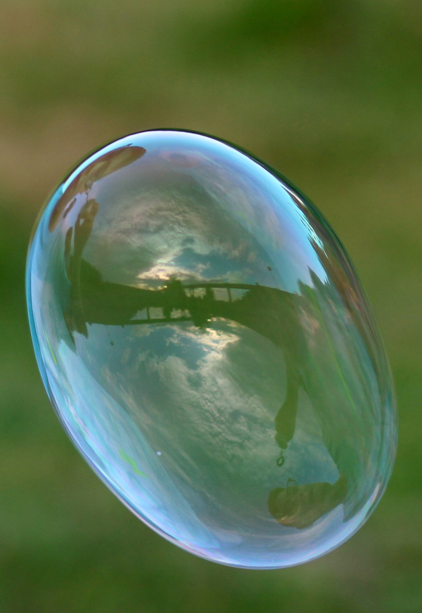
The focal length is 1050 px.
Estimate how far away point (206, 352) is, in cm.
45.1
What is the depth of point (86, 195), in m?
0.461
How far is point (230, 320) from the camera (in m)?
0.448
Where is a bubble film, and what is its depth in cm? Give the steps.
Position in the image: (211, 350)
Endpoints: (104, 148), (321, 553)
Span in pixels = sqrt((321 - 104)**2 + (553 - 148)**2) = 459 px
Real span ~ 20.0 cm
Depth = focal length * real span / span in pixels = 1050 * 20.0 / 459 = 45.8 cm
